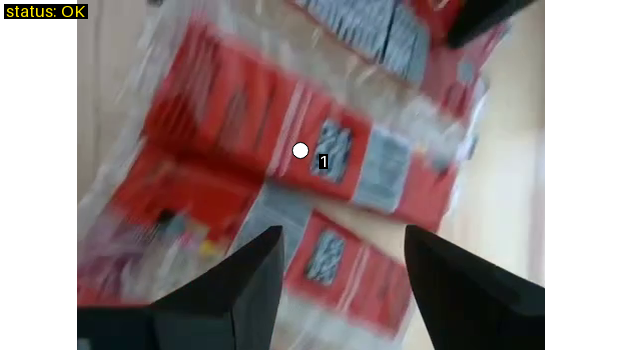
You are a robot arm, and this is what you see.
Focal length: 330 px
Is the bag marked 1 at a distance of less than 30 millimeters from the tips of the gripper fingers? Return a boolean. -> false
